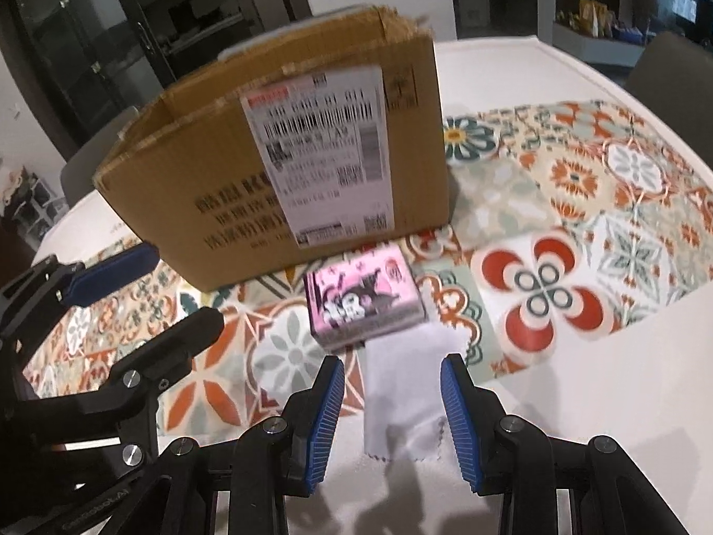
The pink cartoon-printed tissue pack: how wide? Round it. Tell me briefly. About 7 cm, judging by the image.
I'm trying to tell which is farther from the camera, the white cloth at [405, 405] or the floral tile-pattern cloth at [622, 212]. Tell me briefly. Farther: the floral tile-pattern cloth
As seen in the photo, which lies farther from the camera: the pink cartoon-printed tissue pack or the open cardboard box? Answer in a sentence. My answer is the pink cartoon-printed tissue pack.
